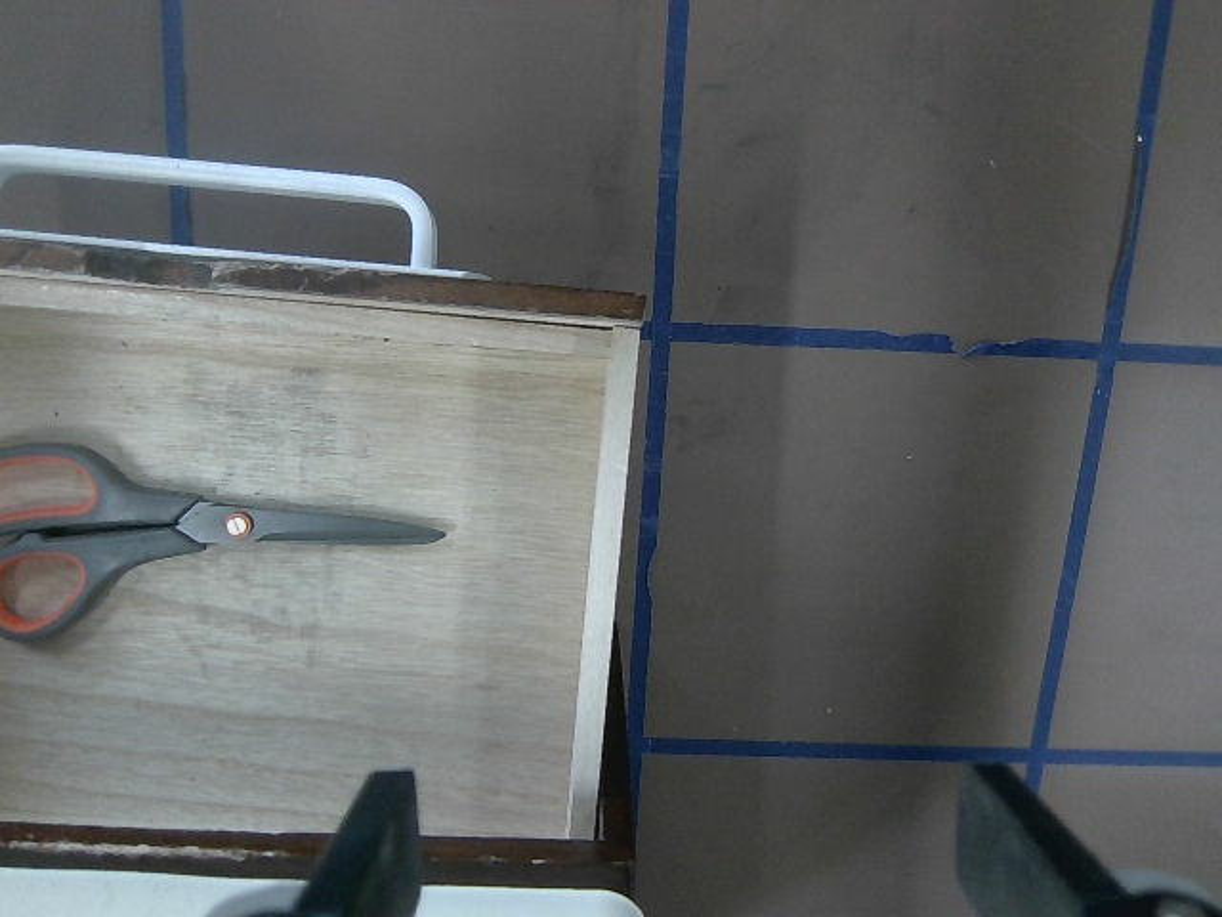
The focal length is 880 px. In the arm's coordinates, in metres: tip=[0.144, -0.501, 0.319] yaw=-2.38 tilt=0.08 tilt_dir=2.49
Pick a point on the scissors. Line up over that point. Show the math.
Scissors: pixel (86, 524)
Spot straight below the gripper: (631, 466)
Error right in the picture ~ -0.214 m
Error up in the picture ~ 0.004 m
Picture right, in the arm's axes = (cos(yaw), sin(yaw)) = (cos(-2.38), sin(-2.38)) = (-0.724, -0.690)
Picture up, in the arm's axes = (-sin(yaw), cos(yaw)) = (0.690, -0.724)
Move = error right * picture right + error up * picture up = -0.214 * (-0.724, -0.690) + 0.004 * (0.690, -0.724) = (0.158, 0.145) m
New position = tip + move = (0.144, -0.501) + (0.158, 0.145) = (0.302, -0.356) m
Length of the move = sqrt(0.158**2 + 0.145**2) = 0.214 m
Already lined up (within 0.02 m)? 0.214 >= 0.02, so no
